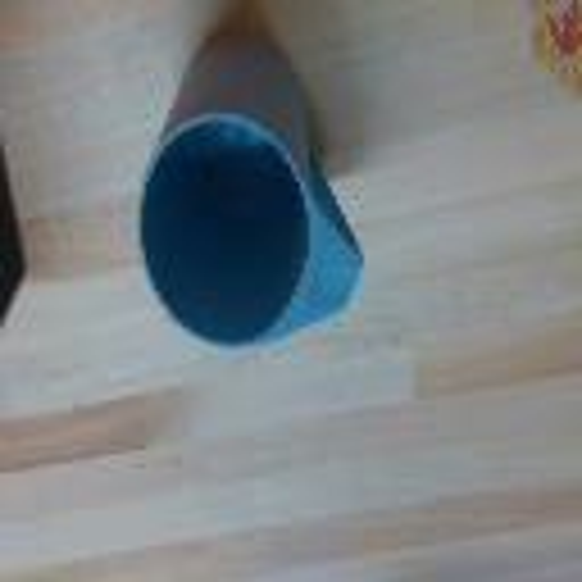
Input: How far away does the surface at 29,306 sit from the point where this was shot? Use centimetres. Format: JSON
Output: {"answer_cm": 37}
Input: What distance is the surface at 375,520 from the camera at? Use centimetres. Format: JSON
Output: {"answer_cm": 44}
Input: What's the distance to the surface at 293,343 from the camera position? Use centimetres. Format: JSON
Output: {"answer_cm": 38}
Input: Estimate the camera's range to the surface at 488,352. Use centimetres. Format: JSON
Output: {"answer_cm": 39}
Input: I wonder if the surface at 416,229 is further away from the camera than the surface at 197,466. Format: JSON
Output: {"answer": false}
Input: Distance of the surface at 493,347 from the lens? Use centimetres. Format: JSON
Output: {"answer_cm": 38}
